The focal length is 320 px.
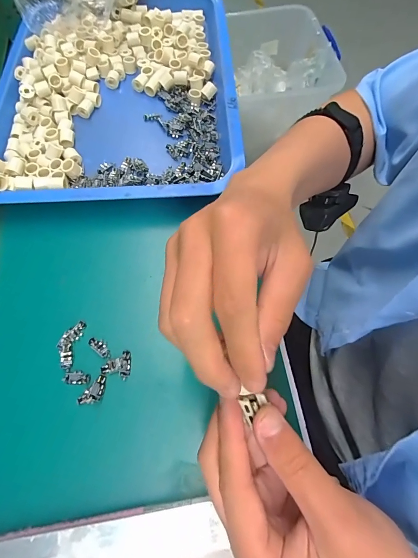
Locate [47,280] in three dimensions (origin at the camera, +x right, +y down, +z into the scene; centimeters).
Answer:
(-19.2, 0.0, 36.1)

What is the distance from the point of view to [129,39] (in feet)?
1.470

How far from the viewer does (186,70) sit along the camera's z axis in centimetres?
44.0

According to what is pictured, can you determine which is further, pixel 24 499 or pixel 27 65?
pixel 27 65

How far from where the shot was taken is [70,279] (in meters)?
0.370

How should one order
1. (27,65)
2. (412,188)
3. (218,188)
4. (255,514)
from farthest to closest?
(27,65) > (218,188) > (412,188) > (255,514)

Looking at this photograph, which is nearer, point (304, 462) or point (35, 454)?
point (304, 462)

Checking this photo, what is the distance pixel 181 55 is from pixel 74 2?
212 mm

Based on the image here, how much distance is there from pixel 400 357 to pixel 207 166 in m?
0.294

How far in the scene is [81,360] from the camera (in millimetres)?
320

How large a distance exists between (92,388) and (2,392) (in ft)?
0.314

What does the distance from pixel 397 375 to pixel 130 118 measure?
45.0 centimetres

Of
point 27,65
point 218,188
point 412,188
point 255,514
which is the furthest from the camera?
point 27,65

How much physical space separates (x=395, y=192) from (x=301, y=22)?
1.231m

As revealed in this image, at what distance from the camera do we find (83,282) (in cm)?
37.4

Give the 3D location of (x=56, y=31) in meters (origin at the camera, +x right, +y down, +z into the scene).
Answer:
(-0.248, -0.402, 0.451)

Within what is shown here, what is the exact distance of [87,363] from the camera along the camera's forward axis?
0.319 m

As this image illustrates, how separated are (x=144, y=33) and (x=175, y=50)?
0.187 ft

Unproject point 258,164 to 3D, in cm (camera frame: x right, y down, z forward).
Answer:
(3.7, -9.0, 23.9)

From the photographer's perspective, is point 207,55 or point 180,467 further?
point 207,55

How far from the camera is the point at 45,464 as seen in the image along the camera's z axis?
296mm

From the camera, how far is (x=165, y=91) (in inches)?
17.16

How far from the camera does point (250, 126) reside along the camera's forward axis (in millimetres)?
1083
